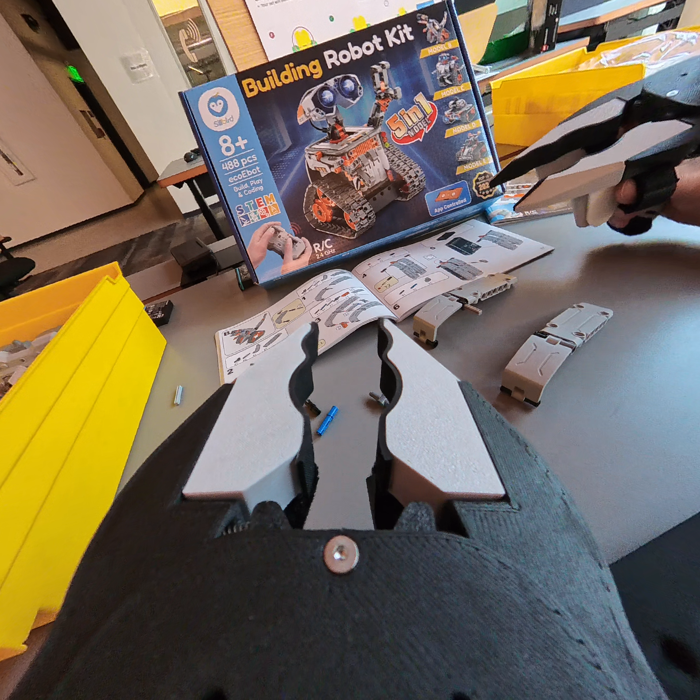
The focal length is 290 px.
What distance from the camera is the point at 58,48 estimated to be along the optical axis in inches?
181.58

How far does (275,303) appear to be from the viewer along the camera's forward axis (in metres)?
0.369

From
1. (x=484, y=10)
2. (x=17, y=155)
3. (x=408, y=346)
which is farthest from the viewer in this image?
(x=17, y=155)

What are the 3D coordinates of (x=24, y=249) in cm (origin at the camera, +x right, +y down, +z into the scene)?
(-539.9, -165.9, 486.8)

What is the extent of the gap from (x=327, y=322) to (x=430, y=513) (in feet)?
0.789

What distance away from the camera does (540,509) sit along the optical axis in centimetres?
6.0

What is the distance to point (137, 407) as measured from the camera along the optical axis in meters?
0.275

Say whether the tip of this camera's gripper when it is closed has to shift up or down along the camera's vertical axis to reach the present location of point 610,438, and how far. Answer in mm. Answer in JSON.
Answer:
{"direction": "down", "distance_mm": 65}

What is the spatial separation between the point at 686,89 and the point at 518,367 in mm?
224

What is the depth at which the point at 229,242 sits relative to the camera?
584mm

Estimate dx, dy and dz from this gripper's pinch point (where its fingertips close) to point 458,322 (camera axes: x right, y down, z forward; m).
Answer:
(0.099, -0.011, 0.113)

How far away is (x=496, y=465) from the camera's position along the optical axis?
0.069 m

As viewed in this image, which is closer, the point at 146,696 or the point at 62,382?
the point at 146,696

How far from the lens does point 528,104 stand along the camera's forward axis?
1.669ft

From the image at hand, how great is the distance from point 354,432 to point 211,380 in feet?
0.546

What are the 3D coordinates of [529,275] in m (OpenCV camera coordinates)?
(0.176, -0.073, 0.287)

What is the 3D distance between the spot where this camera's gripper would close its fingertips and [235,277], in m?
0.367

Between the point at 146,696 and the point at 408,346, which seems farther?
the point at 408,346

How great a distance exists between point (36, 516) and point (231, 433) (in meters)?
0.180

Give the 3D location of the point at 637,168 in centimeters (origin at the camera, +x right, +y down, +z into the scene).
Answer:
(19.3, -12.2, 19.7)

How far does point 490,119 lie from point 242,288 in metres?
0.850

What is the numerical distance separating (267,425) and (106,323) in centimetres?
27.3

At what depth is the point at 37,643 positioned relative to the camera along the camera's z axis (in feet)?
0.540

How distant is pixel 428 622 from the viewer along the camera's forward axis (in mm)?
43

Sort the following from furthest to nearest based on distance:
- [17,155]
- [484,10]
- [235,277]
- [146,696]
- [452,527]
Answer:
[17,155] → [484,10] → [235,277] → [452,527] → [146,696]

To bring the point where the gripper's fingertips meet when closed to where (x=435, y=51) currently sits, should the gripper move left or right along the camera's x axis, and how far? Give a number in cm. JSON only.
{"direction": "right", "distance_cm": 9.8}

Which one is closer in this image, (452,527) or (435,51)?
(452,527)
